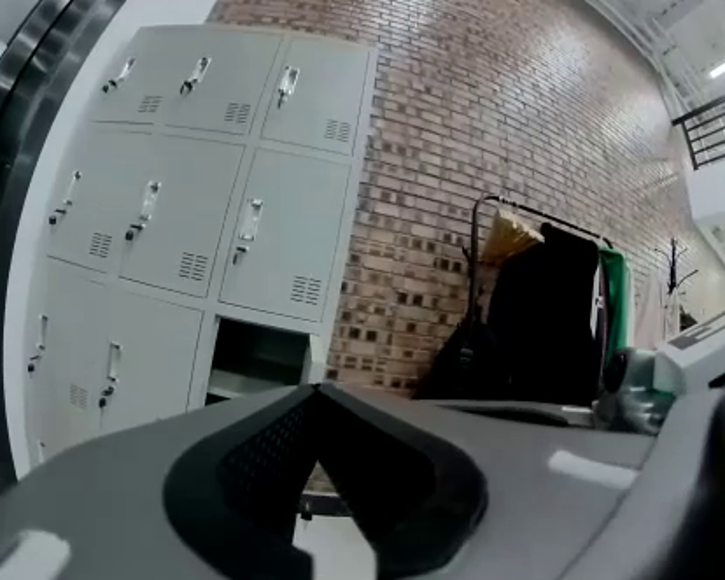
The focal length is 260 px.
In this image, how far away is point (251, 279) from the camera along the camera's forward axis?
595 millimetres

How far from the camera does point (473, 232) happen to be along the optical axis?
1.008 metres

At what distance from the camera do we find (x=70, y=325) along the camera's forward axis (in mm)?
457

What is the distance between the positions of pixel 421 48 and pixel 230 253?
63.59 inches

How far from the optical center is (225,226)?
576 millimetres

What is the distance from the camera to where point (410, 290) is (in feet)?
3.787

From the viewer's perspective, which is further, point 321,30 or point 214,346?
point 321,30

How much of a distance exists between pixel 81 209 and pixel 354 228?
977 millimetres

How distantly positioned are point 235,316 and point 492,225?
3.449 feet

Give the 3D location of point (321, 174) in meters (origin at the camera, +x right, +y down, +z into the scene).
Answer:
(-0.100, -0.301, 0.638)

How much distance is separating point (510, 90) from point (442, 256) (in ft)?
4.192

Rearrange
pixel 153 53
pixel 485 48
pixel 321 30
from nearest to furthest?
1. pixel 153 53
2. pixel 321 30
3. pixel 485 48

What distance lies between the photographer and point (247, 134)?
586 mm

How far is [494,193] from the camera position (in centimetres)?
128.3

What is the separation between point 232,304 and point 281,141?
1.471ft

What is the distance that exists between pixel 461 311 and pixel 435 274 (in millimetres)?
215

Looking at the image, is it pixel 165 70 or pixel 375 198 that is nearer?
pixel 165 70

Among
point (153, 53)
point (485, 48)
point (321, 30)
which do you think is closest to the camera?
point (153, 53)

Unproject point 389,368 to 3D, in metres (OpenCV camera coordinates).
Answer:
(0.120, 0.337, 1.132)

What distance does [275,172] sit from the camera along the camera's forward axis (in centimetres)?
60.8

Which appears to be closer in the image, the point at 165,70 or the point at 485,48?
the point at 165,70

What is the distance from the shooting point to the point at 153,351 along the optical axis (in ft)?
1.737

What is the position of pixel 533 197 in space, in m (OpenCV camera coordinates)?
(0.983, -0.496, 1.361)
